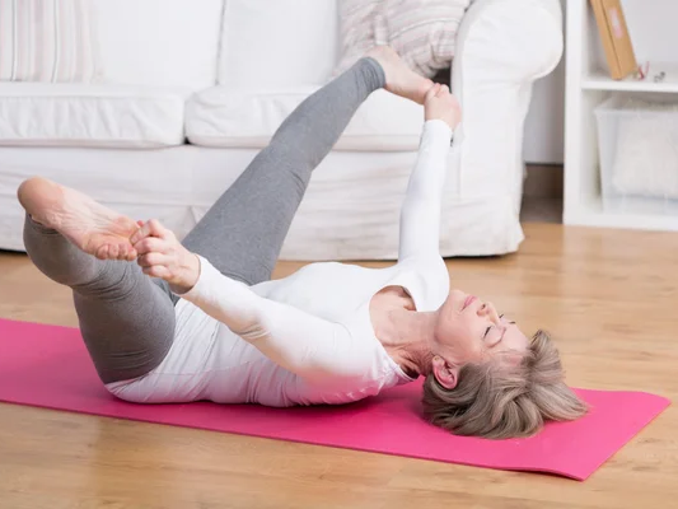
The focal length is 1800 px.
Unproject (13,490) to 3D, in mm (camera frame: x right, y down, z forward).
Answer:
(-520, 377, 2873)

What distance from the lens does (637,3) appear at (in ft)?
18.8

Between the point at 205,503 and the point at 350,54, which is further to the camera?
the point at 350,54

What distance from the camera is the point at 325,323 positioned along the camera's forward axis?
299 cm

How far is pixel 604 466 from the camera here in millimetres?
2941

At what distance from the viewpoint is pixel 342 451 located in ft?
10.1

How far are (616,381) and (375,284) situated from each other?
1.79 feet

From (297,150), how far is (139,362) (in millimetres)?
937

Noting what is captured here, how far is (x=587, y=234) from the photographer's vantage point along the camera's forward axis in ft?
17.2

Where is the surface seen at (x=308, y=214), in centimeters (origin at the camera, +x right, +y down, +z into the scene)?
(-8, -11, 489)

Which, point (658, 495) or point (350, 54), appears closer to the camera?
point (658, 495)

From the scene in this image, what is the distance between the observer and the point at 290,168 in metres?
3.92

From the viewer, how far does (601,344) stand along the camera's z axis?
12.6 feet

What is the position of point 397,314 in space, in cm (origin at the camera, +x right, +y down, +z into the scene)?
(10, 11, 321)

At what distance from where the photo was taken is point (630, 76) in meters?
5.46

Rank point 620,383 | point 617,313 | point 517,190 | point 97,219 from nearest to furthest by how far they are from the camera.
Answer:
point 97,219 < point 620,383 < point 617,313 < point 517,190

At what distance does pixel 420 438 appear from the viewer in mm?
3097

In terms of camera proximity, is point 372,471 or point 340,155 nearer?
point 372,471

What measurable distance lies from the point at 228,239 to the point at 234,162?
125cm

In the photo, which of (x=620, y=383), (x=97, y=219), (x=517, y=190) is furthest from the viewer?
(x=517, y=190)

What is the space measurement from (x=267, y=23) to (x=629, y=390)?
242 cm

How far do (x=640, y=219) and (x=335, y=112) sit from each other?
1495 mm

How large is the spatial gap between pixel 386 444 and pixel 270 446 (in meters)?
0.20
